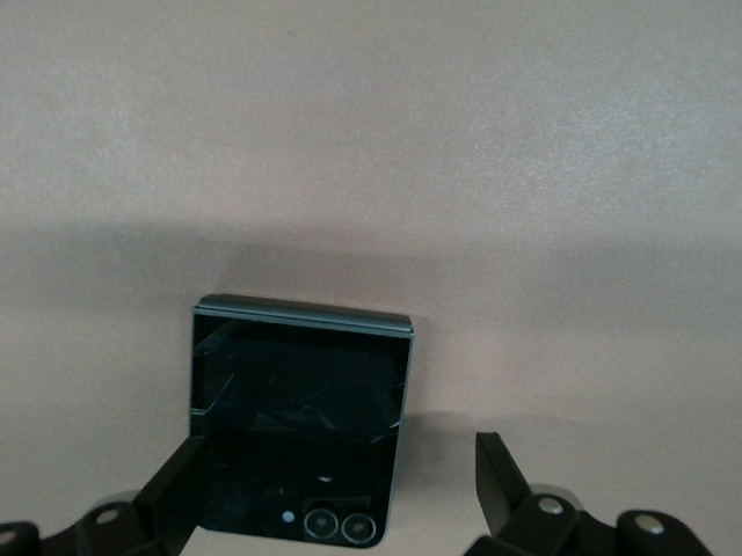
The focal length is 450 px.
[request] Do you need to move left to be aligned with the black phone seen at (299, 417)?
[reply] yes
